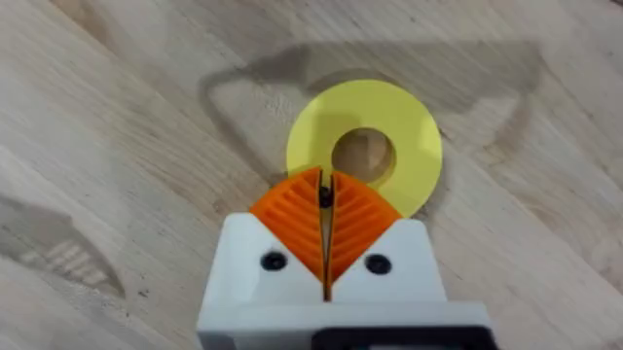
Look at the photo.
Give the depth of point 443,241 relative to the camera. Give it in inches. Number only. 9.2
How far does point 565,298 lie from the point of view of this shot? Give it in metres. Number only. 0.241
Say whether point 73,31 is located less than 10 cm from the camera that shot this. Nope.
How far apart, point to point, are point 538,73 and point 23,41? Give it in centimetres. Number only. 30.6
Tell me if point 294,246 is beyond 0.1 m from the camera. Yep.
